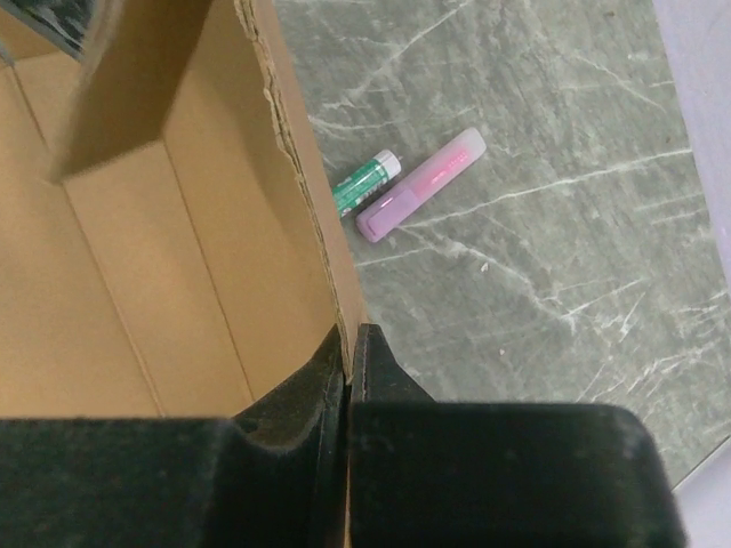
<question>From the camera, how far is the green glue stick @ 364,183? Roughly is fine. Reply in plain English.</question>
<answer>Somewhere near 344 mm.</answer>
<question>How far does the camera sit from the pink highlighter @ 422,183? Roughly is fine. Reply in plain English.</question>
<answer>Its depth is about 363 mm.</answer>
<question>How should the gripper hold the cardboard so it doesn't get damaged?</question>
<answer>Grip the wall near its edge with light, even pressure so the cardboard doesn't crush or tear.</answer>
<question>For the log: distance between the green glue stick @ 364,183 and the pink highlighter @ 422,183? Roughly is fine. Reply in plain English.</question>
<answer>Estimated: 46 mm.</answer>
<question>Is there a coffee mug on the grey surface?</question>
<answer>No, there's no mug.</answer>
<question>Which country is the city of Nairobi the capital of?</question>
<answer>Nairobi is the capital of Kenya.</answer>
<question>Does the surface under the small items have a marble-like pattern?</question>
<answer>Yes, it is grey with pale, irregular veins running across it.</answer>
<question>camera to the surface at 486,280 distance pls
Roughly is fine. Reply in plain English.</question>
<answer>Roughly 409 mm from the viewpoint.</answer>
